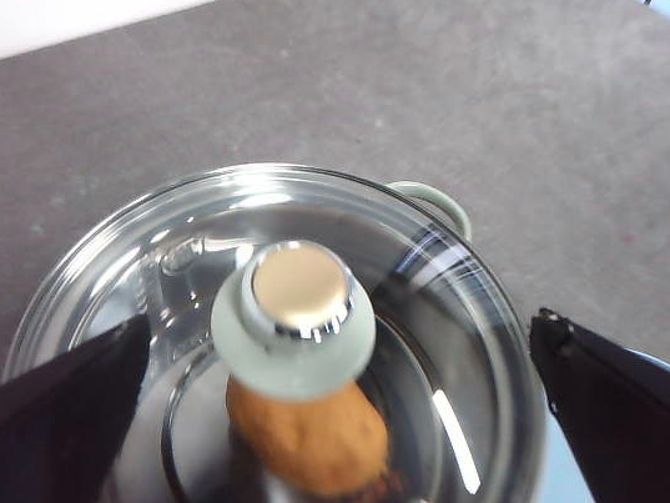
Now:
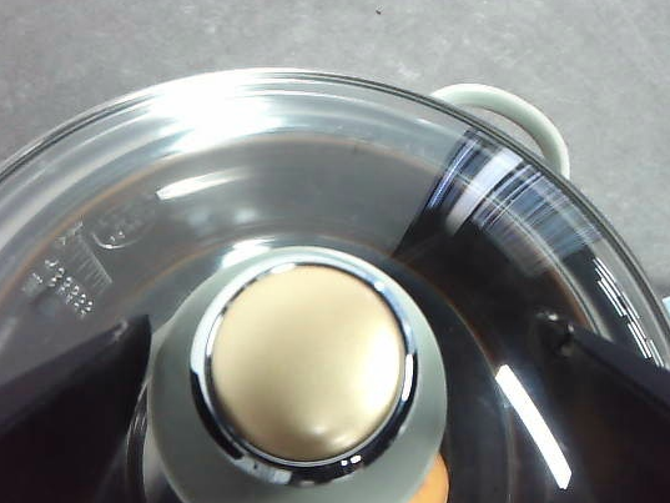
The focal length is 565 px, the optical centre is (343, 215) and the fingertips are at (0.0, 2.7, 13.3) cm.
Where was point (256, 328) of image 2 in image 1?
[275, 272]
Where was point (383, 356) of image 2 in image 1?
[336, 286]
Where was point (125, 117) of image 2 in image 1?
[191, 187]
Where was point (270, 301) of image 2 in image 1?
[283, 261]
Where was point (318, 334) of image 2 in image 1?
[305, 275]
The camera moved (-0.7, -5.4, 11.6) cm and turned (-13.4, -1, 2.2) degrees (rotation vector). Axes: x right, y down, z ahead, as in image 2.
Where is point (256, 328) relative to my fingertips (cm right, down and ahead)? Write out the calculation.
Same point in image 1: (275, 272)
Lens distortion: small
Without the rotation = (275, 272) rotated by (13.4, 1, -2.2) degrees = (285, 142)
Shift in y = 142 - 328 = -186 px
Pixels from centre = 142 - 215 = -73 px
Depth = (focal length * move down - pixels from centre * move ahead) / shift = (565 * (-5.4) - (-73) * 11.6) / (-186) = (-3051 - (-846.8)) / (-186) = -2204.2 / (-186) = 11.9 cm
Right of the camera = (x - centre x) * depth / focal length = (256 - 343) * 11.9 / 565 = -1.8 cm
Down from the camera = (y - centre y) * depth / focal length = (328 - 215) * 11.9 / 565 = 2.4 cm
Offset = (right, down, depth) - fingertips = (-1.8, 2.4, 11.9) - (0.0, 2.7, 13.3) = (-1.8, -0.3, -1.4) cm
Would the fingertips close on that exact spot? yes
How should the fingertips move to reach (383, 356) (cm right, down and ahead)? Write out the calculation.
Same point in image 1: (336, 286)
Lens distortion: small
Without the rotation = (336, 286) rotated by (13.4, 1, -2.2) degrees = (346, 153)
Shift in y = 153 - 356 = -203 px
Pixels from centre = 153 - 215 = -62 px
Depth = (focal length * move down - pixels from centre * move ahead) / shift = (565 * (-5.4) - (-62) * 11.6) / (-203) = (-3051 - (-719.2)) / (-203) = -2331.8 / (-203) = 11.5 cm
Right of the camera = (x - centre x) * depth / focal length = (383 - 343) * 11.5 / 565 = 0.8 cm
Down from the camera = (y - centre y) * depth / focal length = (356 - 215) * 11.5 / 565 = 2.9 cm
Offset = (right, down, depth) - fingertips = (0.8, 2.9, 11.5) - (0.0, 2.7, 13.3) = (0.8, 0.2, -1.8) cm
Would the fingertips close on that exact spot? yes
